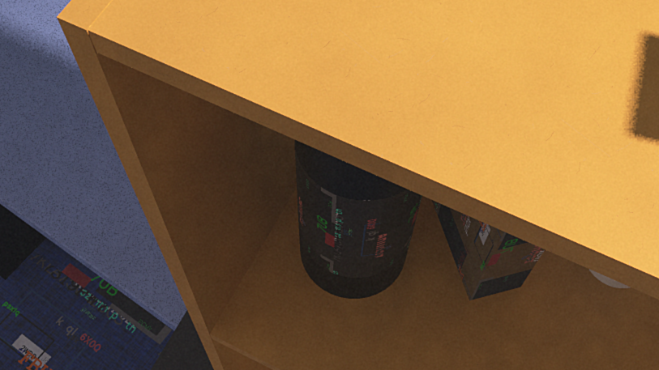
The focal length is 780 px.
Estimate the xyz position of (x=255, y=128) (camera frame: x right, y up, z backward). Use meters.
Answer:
(-0.041, 0.032, -0.436)

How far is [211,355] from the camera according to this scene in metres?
0.583

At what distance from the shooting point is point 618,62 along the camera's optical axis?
24.3cm

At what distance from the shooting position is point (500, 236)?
17.52 inches

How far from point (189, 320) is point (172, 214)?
20.44 inches

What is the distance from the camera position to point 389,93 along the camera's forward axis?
0.236 m

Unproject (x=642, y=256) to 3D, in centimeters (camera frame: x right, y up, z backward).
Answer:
(8.6, -2.0, -21.2)

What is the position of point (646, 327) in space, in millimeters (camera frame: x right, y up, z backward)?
(217, -98, -531)

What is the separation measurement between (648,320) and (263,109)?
40.0 centimetres

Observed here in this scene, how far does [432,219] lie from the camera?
568 millimetres

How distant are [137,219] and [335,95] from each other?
0.732 m

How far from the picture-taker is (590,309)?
0.537 metres

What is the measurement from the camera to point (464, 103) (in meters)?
0.235

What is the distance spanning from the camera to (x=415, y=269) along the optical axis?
0.550m

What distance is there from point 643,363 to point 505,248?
0.144 meters

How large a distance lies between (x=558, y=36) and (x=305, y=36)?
80 mm

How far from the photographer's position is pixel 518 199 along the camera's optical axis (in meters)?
0.220
